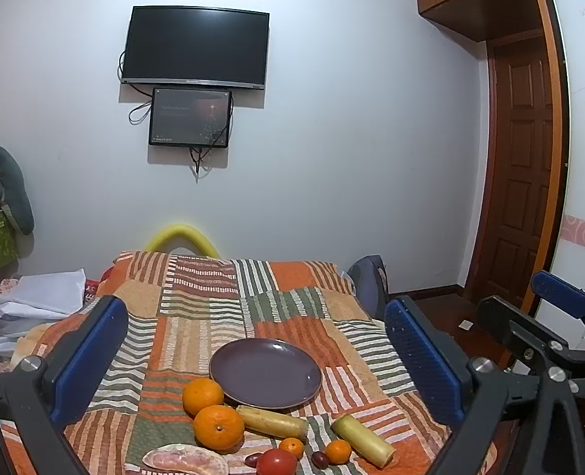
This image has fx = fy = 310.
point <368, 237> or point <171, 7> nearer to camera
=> point <171, 7>
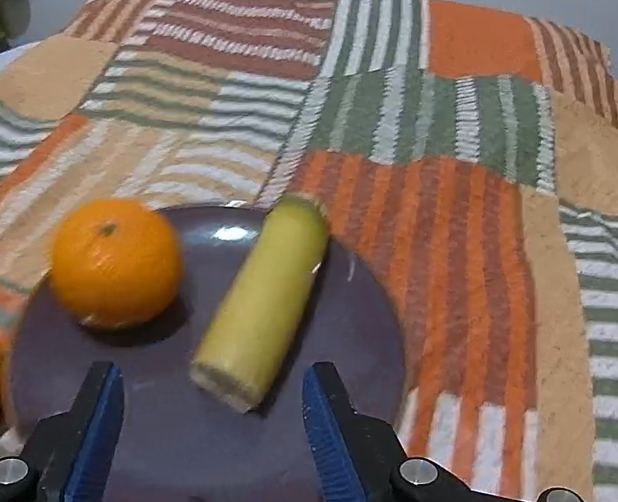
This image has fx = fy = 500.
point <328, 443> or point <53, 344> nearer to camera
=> point <328, 443>
